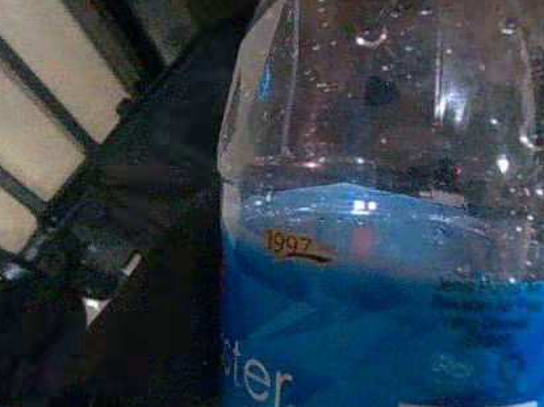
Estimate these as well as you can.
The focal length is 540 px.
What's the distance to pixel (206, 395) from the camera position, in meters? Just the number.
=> 0.068
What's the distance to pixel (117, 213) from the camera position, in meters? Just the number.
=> 0.644
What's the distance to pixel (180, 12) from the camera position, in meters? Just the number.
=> 0.928
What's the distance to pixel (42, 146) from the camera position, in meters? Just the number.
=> 0.832
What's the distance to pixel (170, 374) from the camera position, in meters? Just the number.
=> 0.064
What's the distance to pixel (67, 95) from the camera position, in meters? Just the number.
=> 0.839
